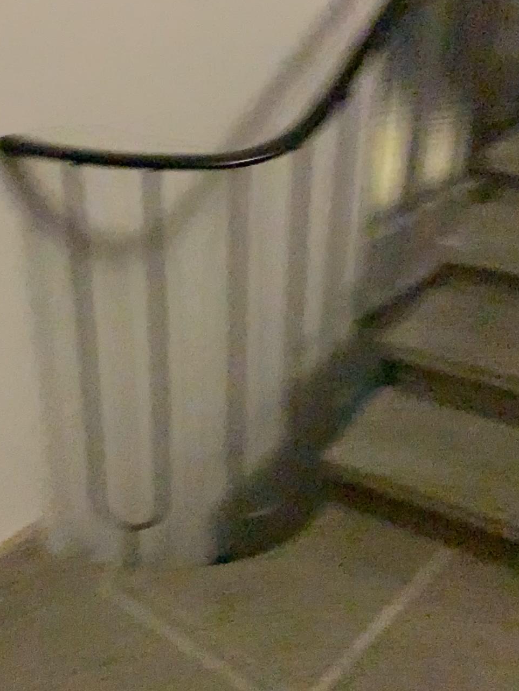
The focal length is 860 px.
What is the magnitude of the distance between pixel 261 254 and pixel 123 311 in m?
0.51

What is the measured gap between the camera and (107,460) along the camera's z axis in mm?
2053

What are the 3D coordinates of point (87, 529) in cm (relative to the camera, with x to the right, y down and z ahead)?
(-42, 45, 207)

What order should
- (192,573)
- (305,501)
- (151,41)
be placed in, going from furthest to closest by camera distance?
(305,501) > (192,573) > (151,41)

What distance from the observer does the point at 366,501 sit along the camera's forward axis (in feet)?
6.74

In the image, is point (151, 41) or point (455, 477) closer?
point (151, 41)

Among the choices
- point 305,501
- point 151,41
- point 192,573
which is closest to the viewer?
point 151,41

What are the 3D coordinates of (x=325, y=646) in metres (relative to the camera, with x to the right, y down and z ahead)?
(0.13, 0.59, 1.69)

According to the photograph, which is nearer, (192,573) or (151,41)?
(151,41)

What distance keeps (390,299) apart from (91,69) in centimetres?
124

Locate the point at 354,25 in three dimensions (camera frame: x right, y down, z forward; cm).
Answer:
(26, -88, 238)

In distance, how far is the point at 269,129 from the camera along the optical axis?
2151 millimetres

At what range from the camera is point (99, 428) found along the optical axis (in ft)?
6.54

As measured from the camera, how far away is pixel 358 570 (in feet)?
6.19

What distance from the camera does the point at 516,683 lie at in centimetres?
164

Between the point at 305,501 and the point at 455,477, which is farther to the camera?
the point at 305,501

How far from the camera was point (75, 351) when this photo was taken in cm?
184

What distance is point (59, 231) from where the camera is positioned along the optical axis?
170 centimetres

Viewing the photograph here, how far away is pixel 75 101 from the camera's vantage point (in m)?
1.62

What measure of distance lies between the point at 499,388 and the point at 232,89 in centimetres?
95

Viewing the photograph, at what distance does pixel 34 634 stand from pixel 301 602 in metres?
0.54

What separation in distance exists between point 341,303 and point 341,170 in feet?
1.62

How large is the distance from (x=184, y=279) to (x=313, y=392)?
2.90 feet
